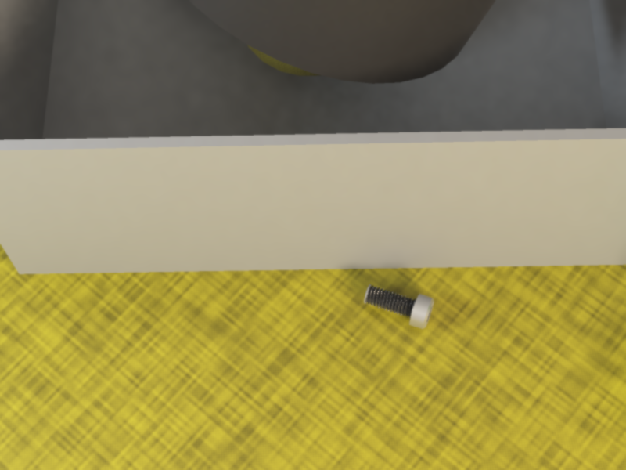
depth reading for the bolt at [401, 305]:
55.6 cm
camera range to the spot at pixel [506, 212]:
52.5 cm
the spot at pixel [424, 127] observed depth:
60.9 cm
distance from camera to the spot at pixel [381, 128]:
60.9 cm
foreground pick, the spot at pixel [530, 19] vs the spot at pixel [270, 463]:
The spot at pixel [270, 463]
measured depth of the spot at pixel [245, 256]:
56.5 cm
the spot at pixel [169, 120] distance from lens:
61.5 cm
